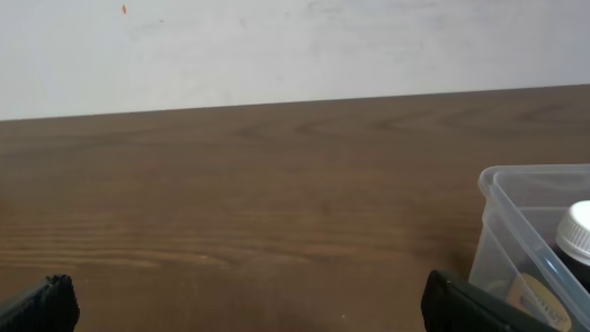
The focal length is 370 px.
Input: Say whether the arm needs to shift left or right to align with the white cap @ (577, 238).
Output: That's right.
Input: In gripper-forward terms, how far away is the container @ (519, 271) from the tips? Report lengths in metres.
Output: 0.090 metres from the fingertips.
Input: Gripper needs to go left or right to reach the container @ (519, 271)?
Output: Hmm, right.
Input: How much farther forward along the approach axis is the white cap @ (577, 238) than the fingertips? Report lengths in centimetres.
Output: 7.3 centimetres or so.
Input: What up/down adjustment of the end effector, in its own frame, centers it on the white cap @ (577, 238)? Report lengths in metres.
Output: The gripper should go 0.040 metres down.
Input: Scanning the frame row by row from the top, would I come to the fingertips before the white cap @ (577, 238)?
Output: No.
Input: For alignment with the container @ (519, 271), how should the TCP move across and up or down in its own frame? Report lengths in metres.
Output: Move 0.162 metres right and 0.078 metres down.
